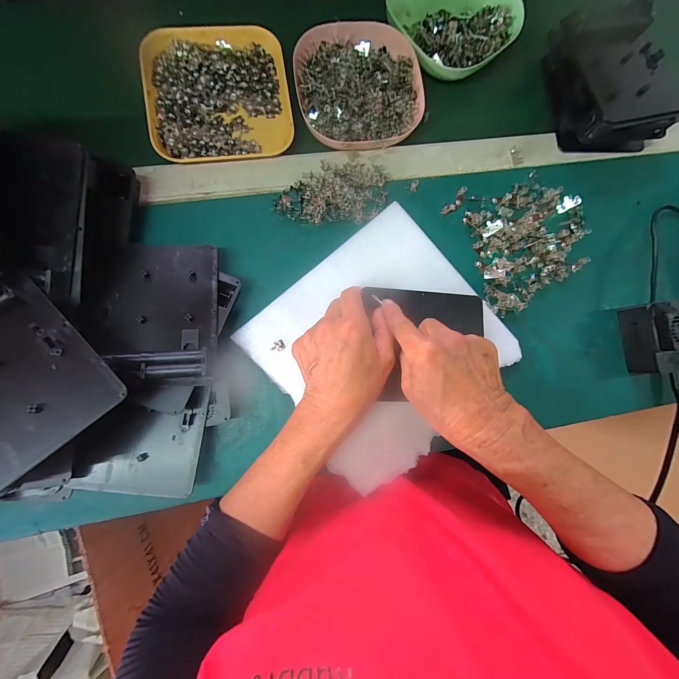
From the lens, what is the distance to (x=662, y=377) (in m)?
0.356

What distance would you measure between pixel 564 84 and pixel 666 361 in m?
0.332

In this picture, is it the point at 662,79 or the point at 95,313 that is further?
the point at 662,79

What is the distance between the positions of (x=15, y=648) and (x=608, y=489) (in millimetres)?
1077

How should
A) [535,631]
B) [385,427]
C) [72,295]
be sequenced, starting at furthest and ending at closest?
1. [385,427]
2. [72,295]
3. [535,631]

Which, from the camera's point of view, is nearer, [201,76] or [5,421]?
[5,421]

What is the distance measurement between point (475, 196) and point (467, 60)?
0.158 meters

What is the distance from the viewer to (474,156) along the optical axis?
35.5 centimetres

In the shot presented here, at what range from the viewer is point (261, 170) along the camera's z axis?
13.00 inches

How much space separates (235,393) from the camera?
0.303 metres

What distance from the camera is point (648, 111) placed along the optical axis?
330 mm

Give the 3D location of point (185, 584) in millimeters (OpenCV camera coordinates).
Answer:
(-116, 186, 231)

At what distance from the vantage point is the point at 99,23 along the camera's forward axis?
0.338m

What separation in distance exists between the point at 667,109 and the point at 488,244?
0.236m

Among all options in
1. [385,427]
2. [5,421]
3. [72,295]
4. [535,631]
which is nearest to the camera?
[535,631]

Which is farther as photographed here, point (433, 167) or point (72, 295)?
point (433, 167)

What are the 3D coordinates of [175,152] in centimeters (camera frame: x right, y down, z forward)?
(-17.1, -19.6, 32.0)

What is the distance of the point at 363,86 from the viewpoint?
32.2cm

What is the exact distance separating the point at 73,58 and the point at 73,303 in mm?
327

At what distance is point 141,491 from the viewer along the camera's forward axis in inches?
10.61

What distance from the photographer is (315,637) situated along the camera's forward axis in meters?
0.177

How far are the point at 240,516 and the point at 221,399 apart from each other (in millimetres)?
103

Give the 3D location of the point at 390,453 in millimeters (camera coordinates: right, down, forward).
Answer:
(53, 118, 315)
